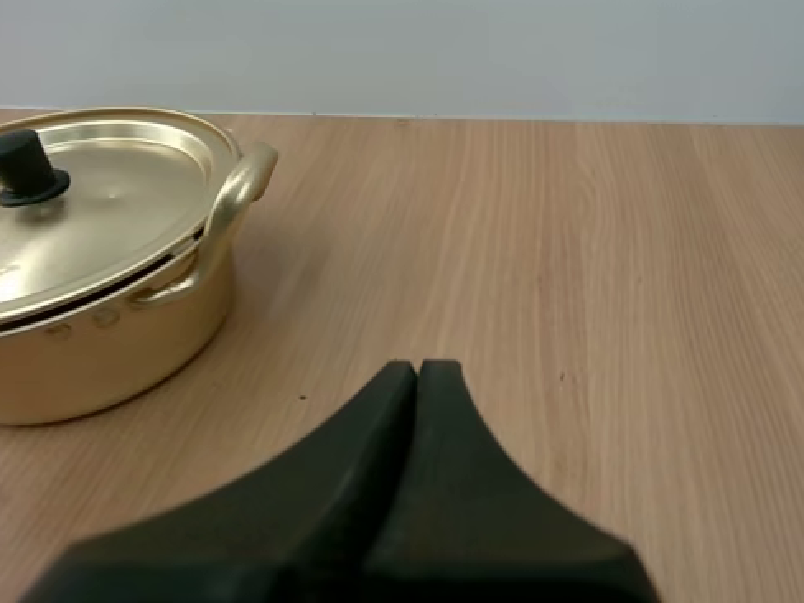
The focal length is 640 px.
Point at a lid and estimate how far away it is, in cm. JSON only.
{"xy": [124, 190], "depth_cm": 27.4}
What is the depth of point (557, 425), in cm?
25.9
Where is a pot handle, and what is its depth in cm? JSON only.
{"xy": [246, 183], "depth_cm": 24.6}
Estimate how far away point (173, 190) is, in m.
0.282
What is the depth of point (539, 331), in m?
0.302
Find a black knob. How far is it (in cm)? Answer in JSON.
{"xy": [15, 157], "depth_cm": 25.2}
